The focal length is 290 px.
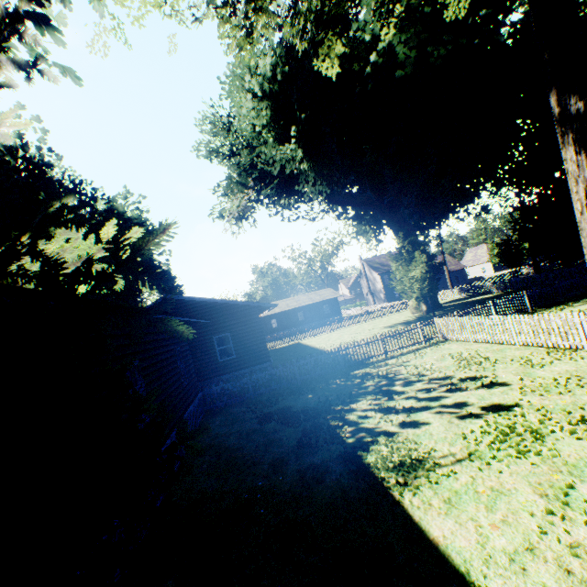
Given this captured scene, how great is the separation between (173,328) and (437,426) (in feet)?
24.5

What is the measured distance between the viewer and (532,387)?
8.14m

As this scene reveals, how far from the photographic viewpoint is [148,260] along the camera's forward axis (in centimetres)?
235

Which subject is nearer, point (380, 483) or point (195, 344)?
point (380, 483)

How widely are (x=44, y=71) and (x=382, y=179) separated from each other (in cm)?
2772

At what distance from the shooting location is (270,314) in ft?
168

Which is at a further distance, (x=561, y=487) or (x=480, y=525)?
(x=561, y=487)

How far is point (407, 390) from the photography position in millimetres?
10461

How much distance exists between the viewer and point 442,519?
4.57 m

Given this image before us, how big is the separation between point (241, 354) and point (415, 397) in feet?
37.4

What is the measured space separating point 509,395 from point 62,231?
10.3m

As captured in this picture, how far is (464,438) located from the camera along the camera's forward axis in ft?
21.5

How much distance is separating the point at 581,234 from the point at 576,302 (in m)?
16.4

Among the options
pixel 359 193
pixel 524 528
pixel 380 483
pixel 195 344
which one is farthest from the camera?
pixel 359 193

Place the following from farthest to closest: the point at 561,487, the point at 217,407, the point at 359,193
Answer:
the point at 359,193 → the point at 217,407 → the point at 561,487

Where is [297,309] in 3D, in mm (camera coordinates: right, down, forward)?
(749, 2914, 53281)

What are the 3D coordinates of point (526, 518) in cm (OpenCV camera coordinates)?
(333, 322, 420)

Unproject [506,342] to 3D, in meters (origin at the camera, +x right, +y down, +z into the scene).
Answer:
(9.43, 2.17, 12.98)

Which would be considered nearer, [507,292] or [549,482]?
[549,482]

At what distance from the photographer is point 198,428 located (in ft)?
12.6

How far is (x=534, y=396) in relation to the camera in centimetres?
762

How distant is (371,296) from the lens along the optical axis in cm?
6656

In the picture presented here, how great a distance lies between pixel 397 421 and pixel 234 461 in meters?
4.81
